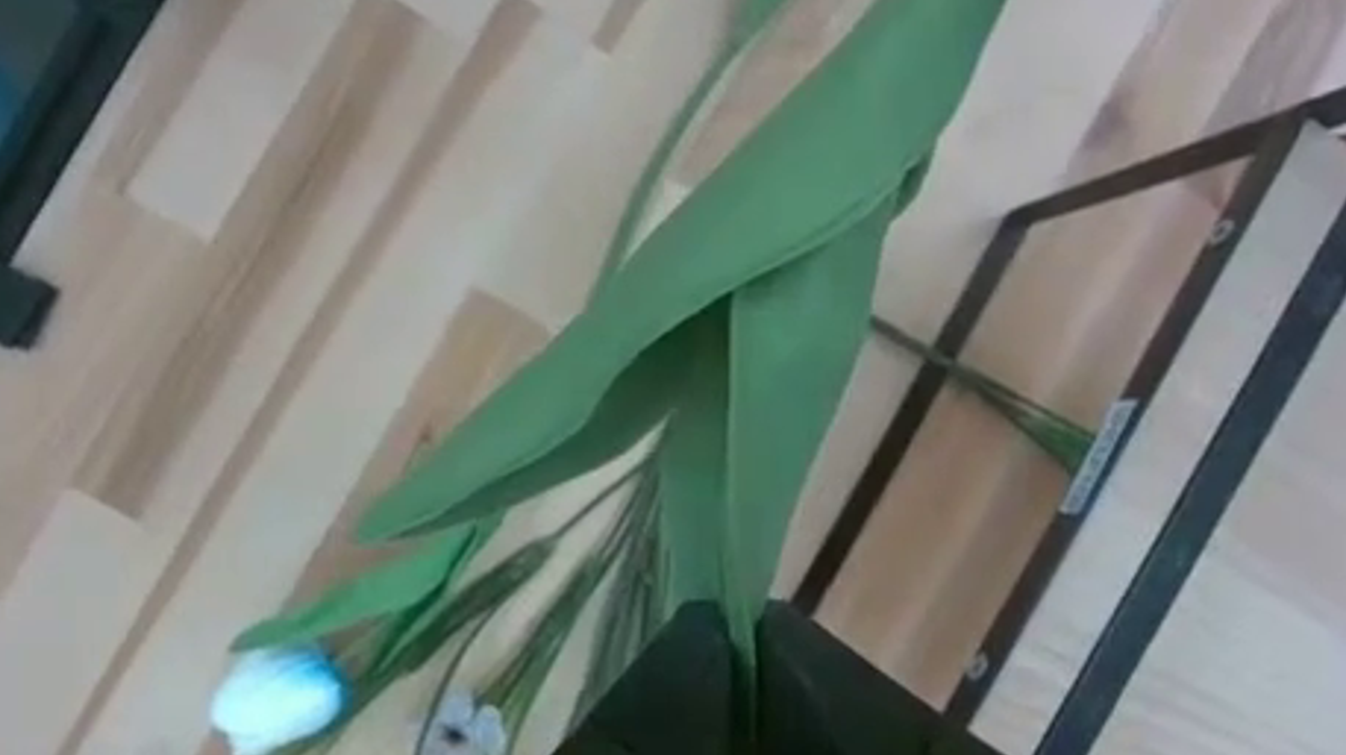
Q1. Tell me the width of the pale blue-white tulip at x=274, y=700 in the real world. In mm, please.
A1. 45 millimeters.

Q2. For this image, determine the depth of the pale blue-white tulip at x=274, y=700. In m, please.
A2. 0.330 meters.

